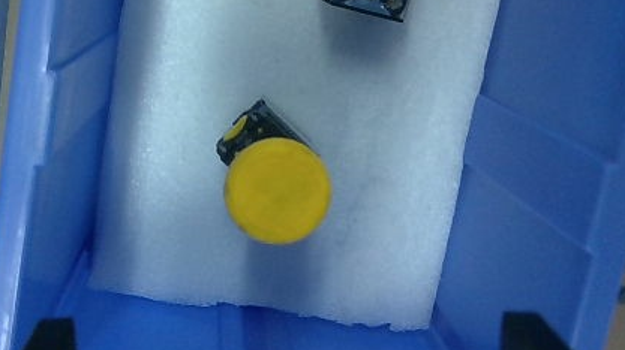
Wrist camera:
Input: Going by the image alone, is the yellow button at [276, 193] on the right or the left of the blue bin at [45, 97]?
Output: right
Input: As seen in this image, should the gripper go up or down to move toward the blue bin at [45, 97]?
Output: up
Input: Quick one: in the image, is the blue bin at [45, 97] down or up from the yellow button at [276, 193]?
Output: up
